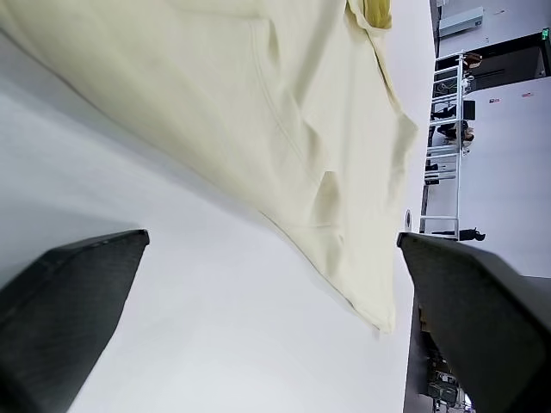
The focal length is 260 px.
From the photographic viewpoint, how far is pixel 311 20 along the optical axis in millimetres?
179

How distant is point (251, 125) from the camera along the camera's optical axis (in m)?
0.135

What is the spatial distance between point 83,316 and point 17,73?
7.2cm

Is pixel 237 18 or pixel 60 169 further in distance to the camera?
pixel 237 18

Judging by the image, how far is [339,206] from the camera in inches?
8.73

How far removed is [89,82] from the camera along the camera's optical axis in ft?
0.281

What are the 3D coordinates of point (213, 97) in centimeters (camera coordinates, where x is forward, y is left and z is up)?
(11.6, 2.7, 5.5)

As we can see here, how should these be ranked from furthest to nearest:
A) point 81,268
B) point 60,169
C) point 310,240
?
1. point 310,240
2. point 60,169
3. point 81,268

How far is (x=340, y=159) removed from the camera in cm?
22.8

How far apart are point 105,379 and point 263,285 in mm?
88

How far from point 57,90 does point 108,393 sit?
10.3 centimetres

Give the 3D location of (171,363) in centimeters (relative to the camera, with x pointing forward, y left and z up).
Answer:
(11.2, 4.4, -6.1)

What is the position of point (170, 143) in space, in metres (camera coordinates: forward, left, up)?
(0.109, 0.043, 0.033)

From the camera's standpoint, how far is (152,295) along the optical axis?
105 millimetres

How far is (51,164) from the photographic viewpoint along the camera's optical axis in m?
0.081

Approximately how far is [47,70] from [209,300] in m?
0.105

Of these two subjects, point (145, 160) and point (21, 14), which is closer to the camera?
point (21, 14)

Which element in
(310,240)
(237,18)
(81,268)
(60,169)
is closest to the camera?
(81,268)

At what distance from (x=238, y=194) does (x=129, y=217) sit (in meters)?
0.054

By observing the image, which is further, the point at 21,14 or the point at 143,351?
the point at 143,351

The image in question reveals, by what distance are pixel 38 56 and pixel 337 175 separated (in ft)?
0.628

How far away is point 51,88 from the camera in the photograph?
80 mm

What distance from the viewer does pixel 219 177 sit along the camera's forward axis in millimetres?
128
